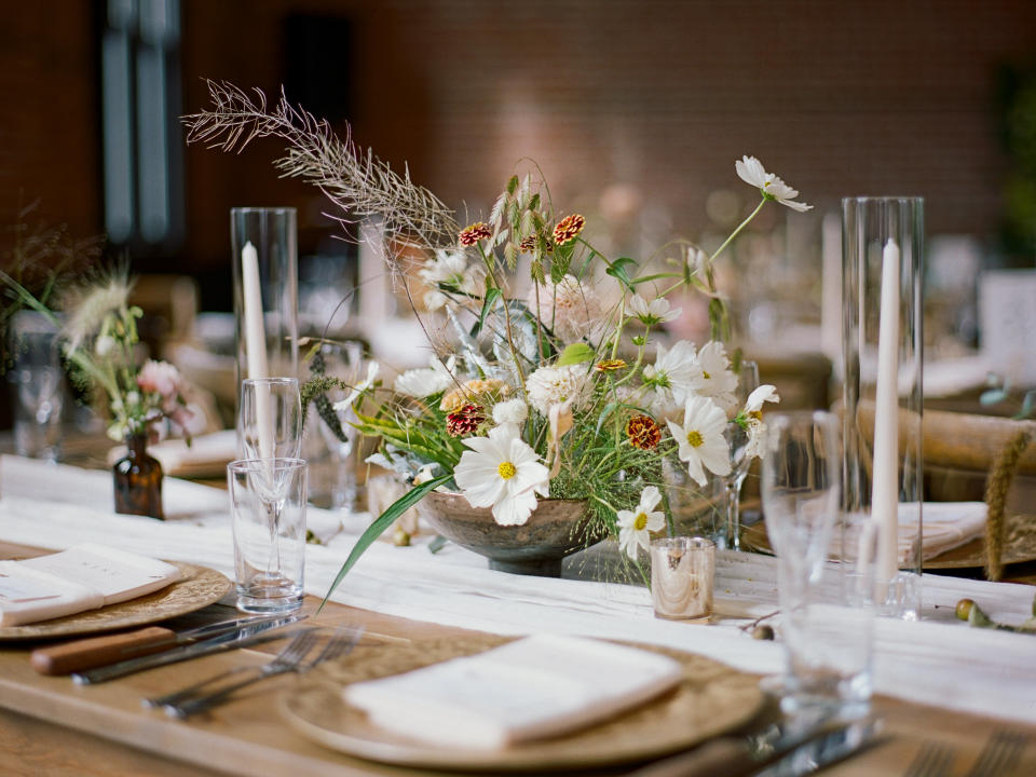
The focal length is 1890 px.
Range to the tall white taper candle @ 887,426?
1.633 metres from the camera.
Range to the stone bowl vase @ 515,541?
1.728 metres from the camera.
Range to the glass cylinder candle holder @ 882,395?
1.640 metres from the camera.
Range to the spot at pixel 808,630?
1.375 metres from the camera.
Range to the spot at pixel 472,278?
1.767 metres from the camera.
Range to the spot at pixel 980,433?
2.307 metres from the camera.
